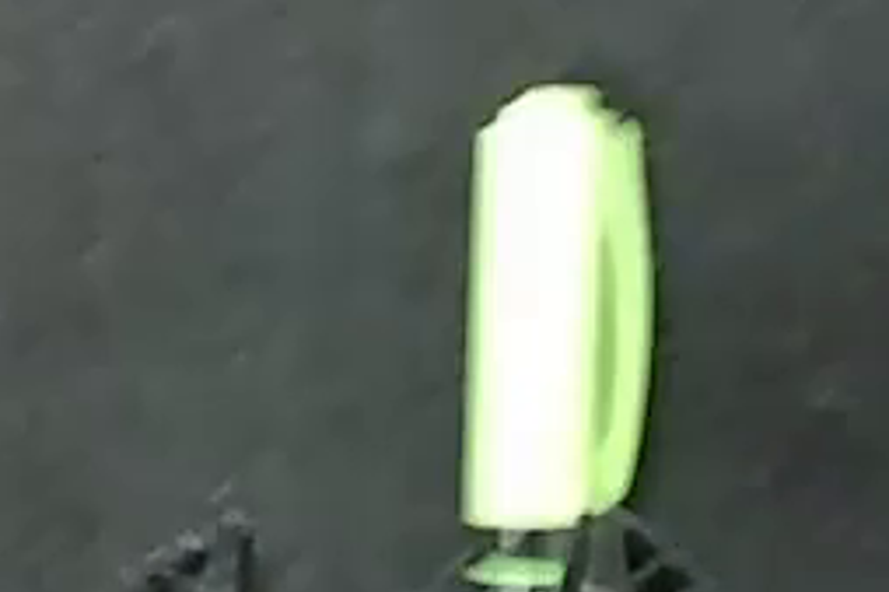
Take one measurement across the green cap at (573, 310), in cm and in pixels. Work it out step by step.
Real size ≈ 1.9 cm
Endpoints: (465, 307), (651, 313)
Size in pixels = √((651 − 465)² + (313 − 307)²) = 186 px
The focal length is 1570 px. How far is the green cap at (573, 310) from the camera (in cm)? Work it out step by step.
Depth = focal length × real size / size in pixels = 1570 × 1.9 / 186 = 16.0 cm
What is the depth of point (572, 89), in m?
0.158
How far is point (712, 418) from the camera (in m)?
0.157
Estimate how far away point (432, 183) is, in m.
0.159
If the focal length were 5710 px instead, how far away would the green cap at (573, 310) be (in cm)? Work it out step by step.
Depth = focal length × real size / size in pixels = 5710 × 1.9 / 186 = 58.3 cm
